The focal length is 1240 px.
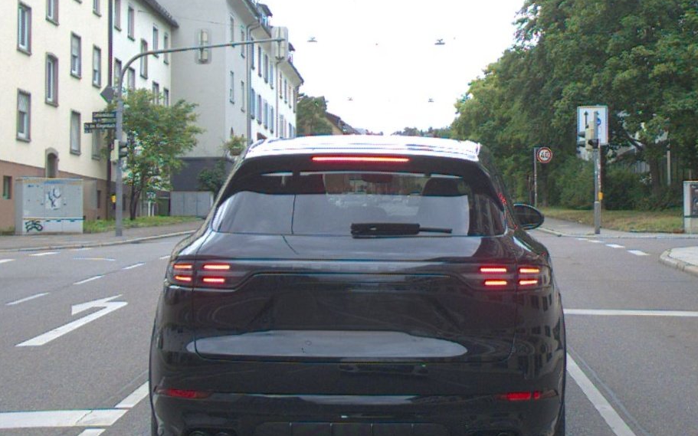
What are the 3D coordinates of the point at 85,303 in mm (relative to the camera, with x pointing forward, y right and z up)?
(15276, -3157, -981)

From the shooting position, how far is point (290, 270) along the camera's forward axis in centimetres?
544

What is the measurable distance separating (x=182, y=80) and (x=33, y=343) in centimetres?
5830

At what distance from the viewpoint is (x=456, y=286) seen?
537 centimetres

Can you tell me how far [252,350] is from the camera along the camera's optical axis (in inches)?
211

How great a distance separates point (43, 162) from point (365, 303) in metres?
41.7

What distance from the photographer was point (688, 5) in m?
41.1

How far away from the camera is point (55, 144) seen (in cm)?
4698

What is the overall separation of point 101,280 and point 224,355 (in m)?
14.5

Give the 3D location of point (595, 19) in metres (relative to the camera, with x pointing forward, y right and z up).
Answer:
(43.27, 8.76, 6.73)

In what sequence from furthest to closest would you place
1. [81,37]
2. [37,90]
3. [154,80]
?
[154,80], [81,37], [37,90]

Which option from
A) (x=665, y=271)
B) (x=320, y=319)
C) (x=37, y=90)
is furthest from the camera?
(x=37, y=90)

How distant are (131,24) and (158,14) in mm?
4671

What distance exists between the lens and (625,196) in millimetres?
59766

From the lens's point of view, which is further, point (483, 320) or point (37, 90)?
point (37, 90)

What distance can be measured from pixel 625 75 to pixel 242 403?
36.1 m

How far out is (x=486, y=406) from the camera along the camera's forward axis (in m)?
5.32

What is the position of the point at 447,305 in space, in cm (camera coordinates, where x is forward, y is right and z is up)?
(542, 43, -36)

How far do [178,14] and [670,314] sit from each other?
58.2m

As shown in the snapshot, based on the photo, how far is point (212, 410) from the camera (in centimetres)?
543

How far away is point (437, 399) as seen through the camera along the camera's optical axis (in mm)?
5298

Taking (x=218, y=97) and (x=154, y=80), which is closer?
(x=154, y=80)

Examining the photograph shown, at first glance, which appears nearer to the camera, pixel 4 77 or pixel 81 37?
pixel 4 77
